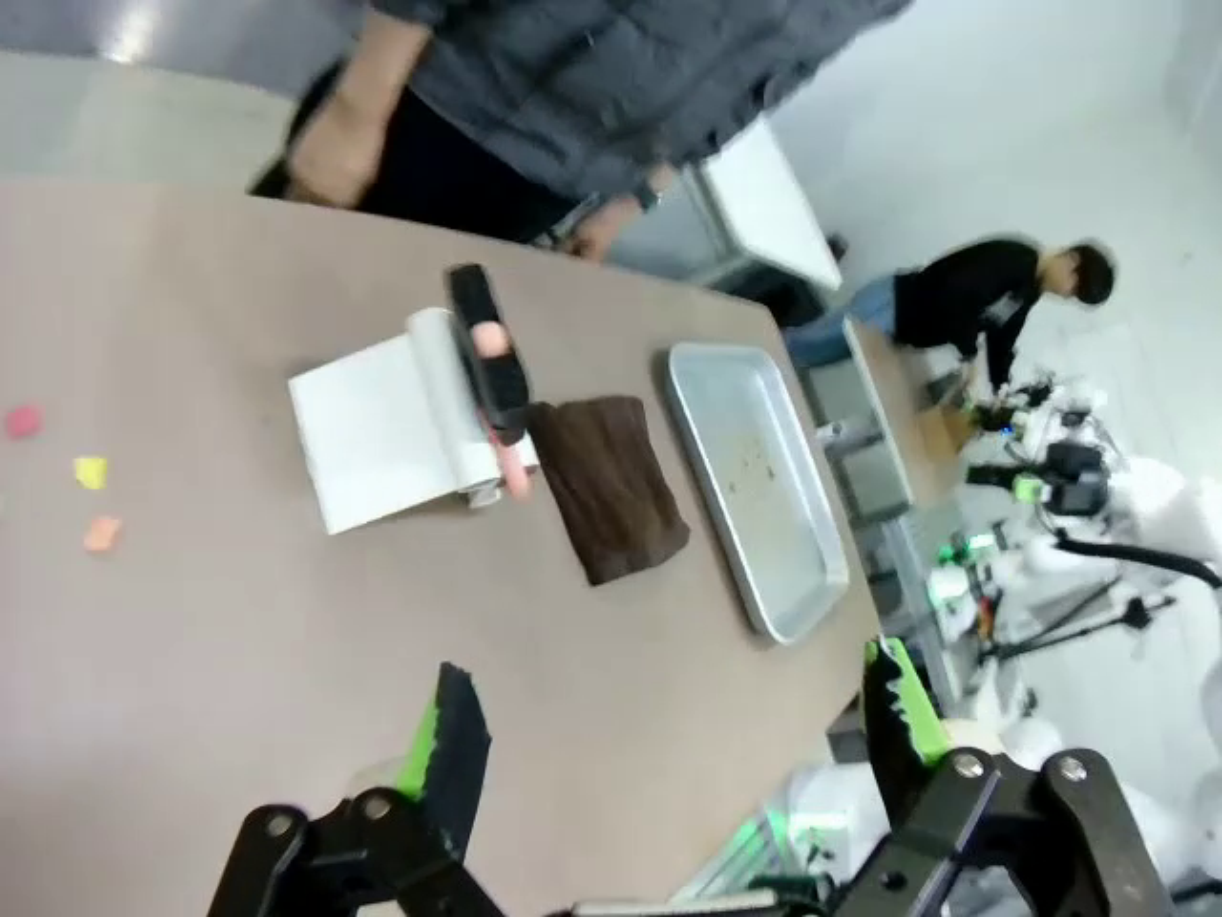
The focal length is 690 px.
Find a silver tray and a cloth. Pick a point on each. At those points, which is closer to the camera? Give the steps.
Silver tray: pixel (745, 440), depth ≈ 89.0 cm
Cloth: pixel (621, 516), depth ≈ 59.4 cm
Depths: 59.4 < 89.0
Closer to the camera: cloth
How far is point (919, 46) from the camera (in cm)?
226.2
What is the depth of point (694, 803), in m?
0.58
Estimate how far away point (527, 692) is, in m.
0.48
